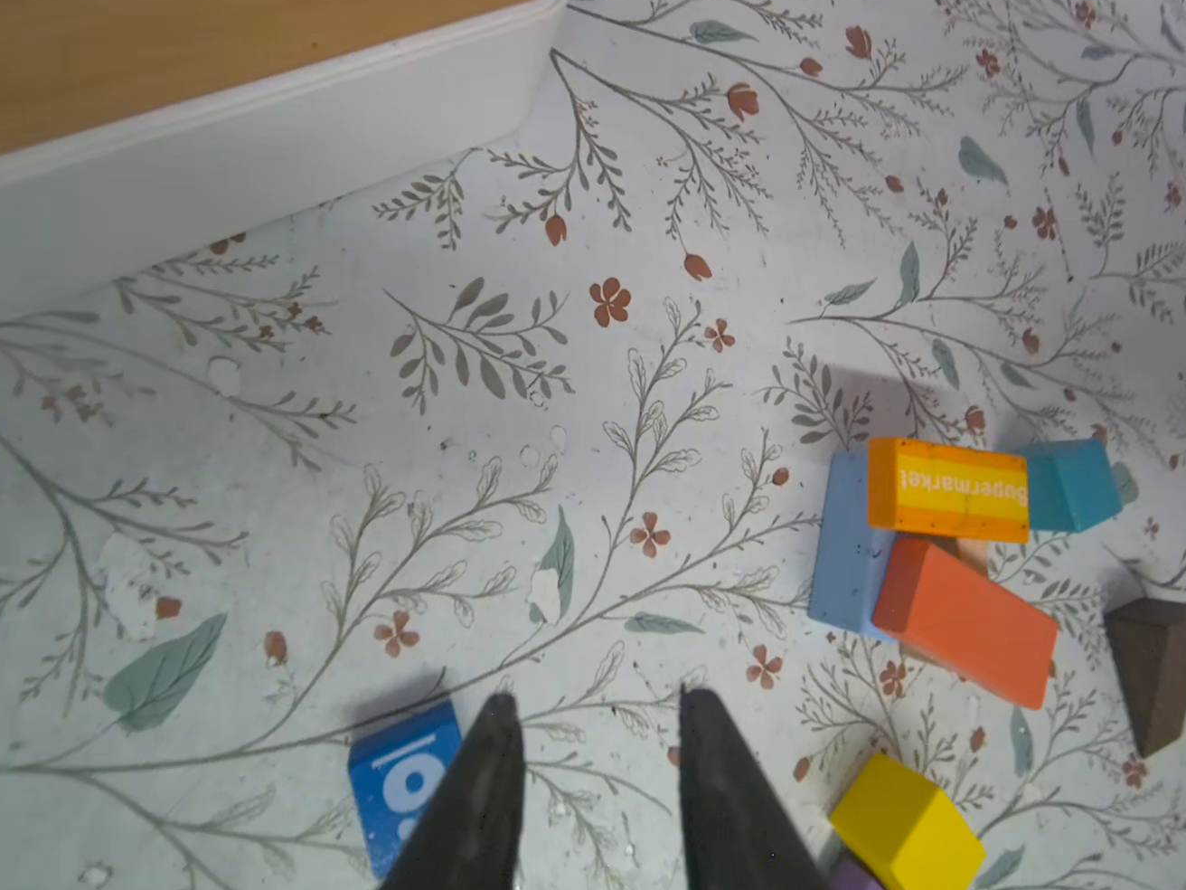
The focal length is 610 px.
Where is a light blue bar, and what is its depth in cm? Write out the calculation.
Pixel: (846, 545)
Endpoints: (818, 538), (893, 546)
Size in pixels = √((893 − 818)² + (546 − 538)²) = 75 px
True size ≈ 2.8 cm
Distance from the camera = focal length × true size / size in pixels = 610 × 2.8 / 75 = 22.8 cm
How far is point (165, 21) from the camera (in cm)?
13.6
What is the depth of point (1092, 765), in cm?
26.2
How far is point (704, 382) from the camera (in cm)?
23.1
